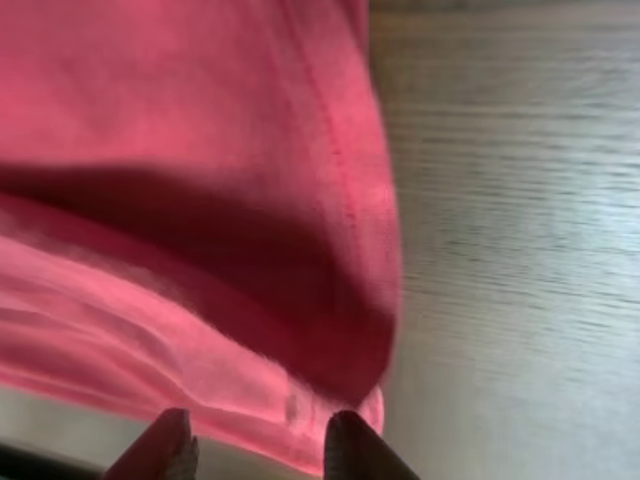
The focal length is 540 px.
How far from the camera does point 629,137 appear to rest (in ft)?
0.334

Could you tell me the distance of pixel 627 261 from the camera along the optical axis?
0.122 m

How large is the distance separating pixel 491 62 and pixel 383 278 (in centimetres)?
5.5

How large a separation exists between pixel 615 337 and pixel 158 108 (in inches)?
4.74

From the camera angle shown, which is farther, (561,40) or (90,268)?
(90,268)

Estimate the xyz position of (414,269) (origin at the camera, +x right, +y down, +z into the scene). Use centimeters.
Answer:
(2.3, 0.7, 13.8)

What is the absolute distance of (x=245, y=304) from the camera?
142 millimetres

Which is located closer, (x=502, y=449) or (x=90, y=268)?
(x=90, y=268)

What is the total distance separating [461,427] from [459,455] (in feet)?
0.069

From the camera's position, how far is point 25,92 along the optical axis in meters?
0.114

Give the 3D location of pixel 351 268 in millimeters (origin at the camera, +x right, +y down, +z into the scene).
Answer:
(7, 7, 131)

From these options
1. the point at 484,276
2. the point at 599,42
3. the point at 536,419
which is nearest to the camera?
the point at 599,42

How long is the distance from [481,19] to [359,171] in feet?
0.116

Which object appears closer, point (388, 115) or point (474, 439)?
point (388, 115)

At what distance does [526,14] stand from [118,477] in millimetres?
92

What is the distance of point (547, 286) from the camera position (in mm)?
132

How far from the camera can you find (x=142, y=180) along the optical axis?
0.411 feet

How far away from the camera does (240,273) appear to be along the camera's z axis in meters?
0.139

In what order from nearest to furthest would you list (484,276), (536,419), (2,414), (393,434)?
(484,276)
(536,419)
(393,434)
(2,414)

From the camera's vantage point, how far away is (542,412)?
169 millimetres

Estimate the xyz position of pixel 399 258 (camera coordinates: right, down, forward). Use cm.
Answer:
(1.8, 0.4, 12.9)

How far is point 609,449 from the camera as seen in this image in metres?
0.175
